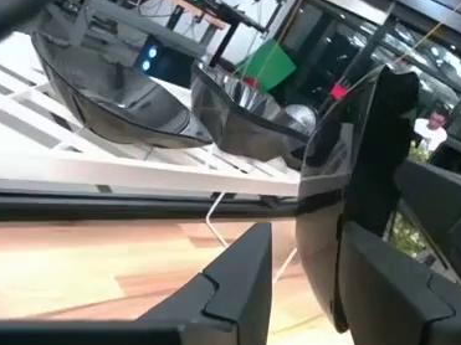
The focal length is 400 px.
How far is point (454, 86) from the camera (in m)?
3.814
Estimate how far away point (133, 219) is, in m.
0.430
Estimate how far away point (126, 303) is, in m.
0.328
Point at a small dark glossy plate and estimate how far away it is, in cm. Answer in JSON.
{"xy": [111, 112], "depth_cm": 19.2}
